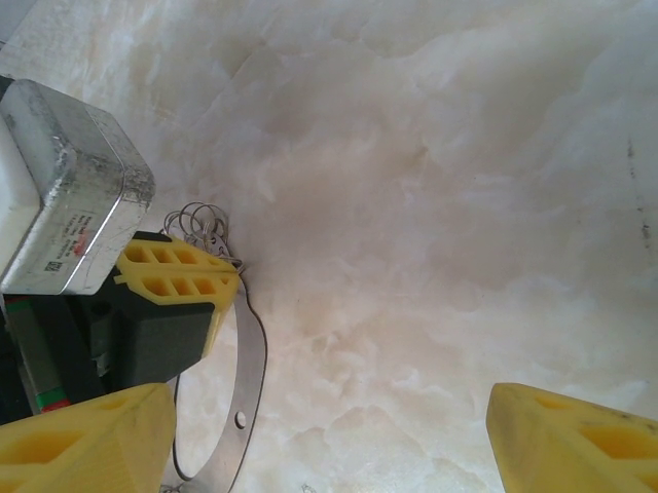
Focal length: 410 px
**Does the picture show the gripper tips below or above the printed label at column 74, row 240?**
below

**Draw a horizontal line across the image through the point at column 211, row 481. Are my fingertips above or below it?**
above

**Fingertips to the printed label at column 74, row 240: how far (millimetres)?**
approx. 78mm

